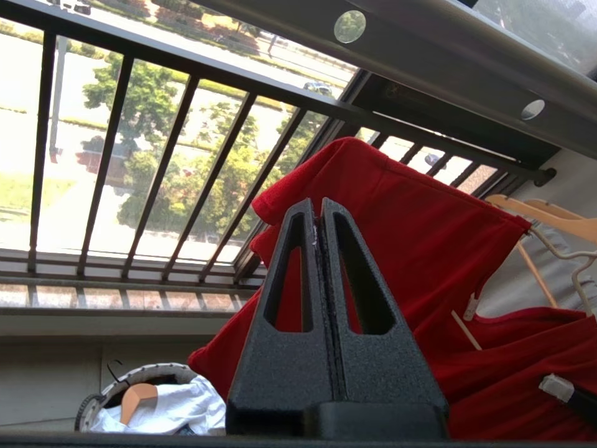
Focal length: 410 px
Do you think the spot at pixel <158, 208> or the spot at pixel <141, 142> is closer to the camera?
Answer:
spot at pixel <141, 142>
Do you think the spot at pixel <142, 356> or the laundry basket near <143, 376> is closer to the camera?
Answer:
laundry basket near <143, 376>
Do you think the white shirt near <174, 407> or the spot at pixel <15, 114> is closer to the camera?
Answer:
spot at pixel <15, 114>
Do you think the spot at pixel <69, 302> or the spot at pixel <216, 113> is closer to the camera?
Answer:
spot at pixel <216, 113>
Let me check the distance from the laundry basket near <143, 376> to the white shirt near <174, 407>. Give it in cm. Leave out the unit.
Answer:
12.2
